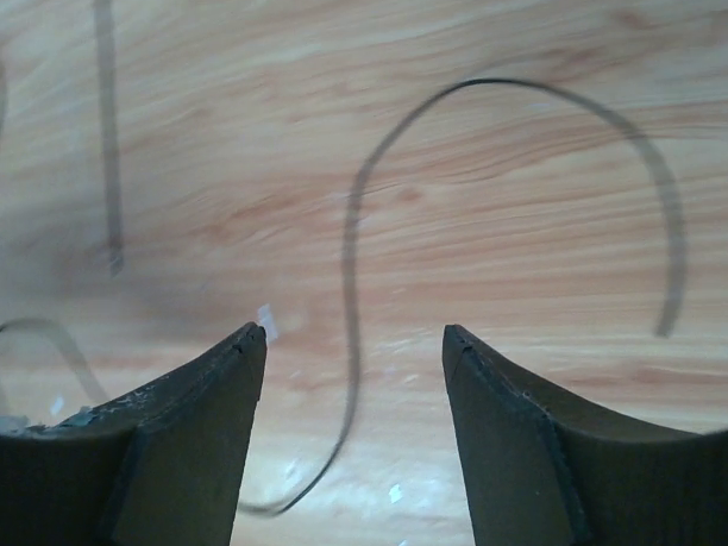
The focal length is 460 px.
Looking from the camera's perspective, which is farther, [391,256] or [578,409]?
[391,256]

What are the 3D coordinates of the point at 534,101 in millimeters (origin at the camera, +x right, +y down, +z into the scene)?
(94, -94, 254)

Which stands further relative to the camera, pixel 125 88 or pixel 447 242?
pixel 125 88

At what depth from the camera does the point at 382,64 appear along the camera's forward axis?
28.5cm

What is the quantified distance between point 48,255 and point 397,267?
1.098 ft

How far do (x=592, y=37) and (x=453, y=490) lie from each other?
268 millimetres

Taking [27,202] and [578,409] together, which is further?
[27,202]

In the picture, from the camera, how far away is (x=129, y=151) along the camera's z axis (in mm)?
369

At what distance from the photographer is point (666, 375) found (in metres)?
0.24

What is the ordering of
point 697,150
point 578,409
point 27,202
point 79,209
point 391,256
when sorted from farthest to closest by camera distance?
point 27,202, point 79,209, point 391,256, point 697,150, point 578,409

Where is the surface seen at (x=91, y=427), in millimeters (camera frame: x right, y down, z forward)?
(-40, 23, 67)

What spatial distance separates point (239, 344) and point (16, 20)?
1.561ft

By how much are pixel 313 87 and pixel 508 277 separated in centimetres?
17.5

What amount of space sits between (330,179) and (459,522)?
231mm

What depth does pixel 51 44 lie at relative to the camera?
39.7 centimetres

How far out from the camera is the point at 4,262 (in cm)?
43.9

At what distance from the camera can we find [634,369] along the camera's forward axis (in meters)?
0.24

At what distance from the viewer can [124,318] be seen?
0.38 m

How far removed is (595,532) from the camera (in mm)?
61

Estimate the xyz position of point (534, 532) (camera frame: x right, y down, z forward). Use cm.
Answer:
(2.8, 4.2, 7.5)

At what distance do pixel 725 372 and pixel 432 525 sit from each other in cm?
18.4

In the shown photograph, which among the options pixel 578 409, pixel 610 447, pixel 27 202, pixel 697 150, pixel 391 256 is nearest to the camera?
pixel 610 447

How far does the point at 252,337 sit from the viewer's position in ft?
0.43
